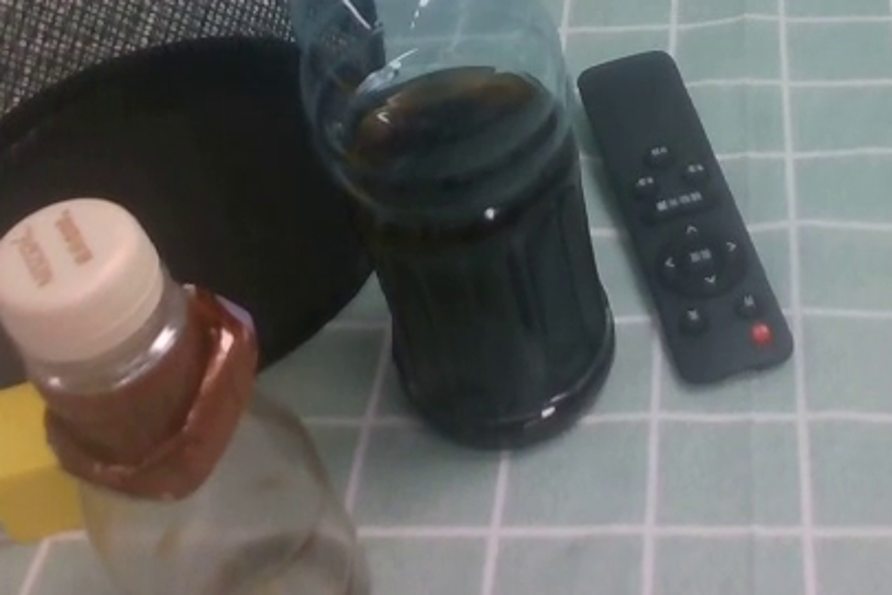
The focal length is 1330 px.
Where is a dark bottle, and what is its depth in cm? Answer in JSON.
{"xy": [434, 84], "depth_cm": 33.9}
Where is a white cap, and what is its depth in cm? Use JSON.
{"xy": [78, 272], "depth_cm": 29.3}
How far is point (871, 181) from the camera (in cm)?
51.4
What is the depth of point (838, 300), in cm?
47.4
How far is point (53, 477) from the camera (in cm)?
42.2
